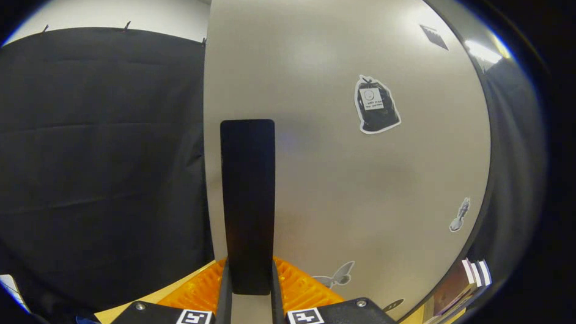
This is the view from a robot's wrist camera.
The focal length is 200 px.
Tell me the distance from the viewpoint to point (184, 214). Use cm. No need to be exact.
I'd estimate 106 centimetres.
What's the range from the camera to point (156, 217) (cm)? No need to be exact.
Roughly 89 centimetres.
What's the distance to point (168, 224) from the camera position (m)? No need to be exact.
Maybe 0.97 metres.
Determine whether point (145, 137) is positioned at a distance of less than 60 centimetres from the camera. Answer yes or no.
no
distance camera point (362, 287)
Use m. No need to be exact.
Approximately 0.16 metres.
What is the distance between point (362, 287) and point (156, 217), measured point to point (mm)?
approx 1107 millimetres
